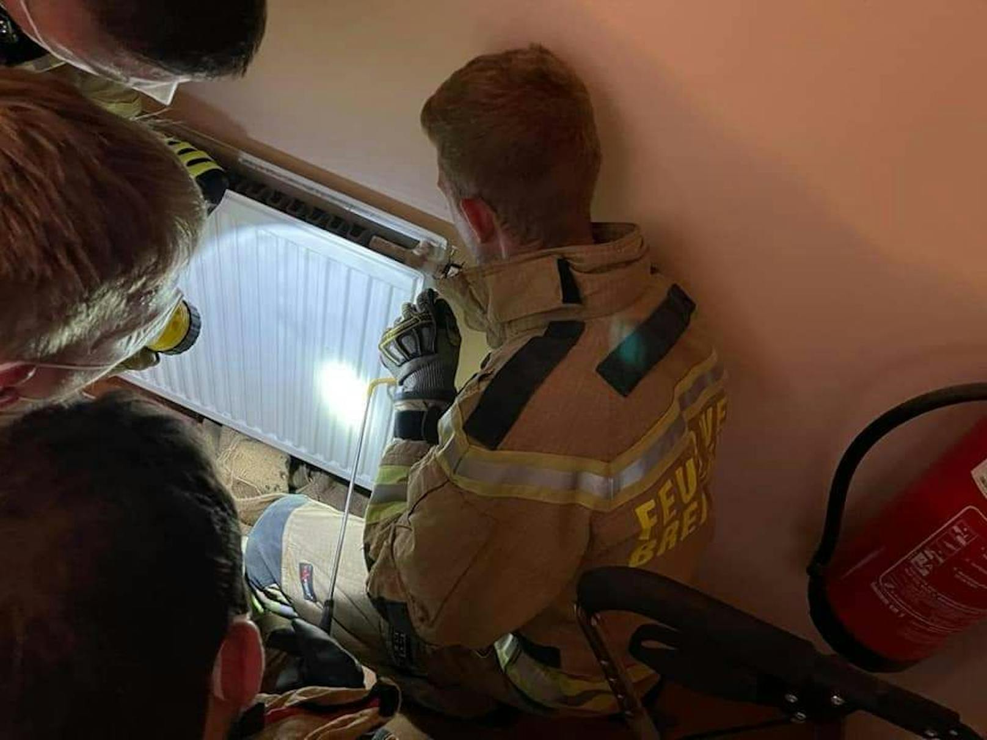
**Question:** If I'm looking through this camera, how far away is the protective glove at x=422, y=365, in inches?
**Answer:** approximately 98.5 in

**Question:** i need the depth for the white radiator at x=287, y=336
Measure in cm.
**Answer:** approximately 281.3 cm

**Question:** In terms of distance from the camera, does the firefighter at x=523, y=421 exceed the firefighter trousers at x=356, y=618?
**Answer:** no

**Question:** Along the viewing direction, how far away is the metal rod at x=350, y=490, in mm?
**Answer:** approximately 2805 mm

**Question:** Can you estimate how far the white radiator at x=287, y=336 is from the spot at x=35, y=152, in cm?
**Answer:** approximately 92.9 cm

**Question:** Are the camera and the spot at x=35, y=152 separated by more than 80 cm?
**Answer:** yes

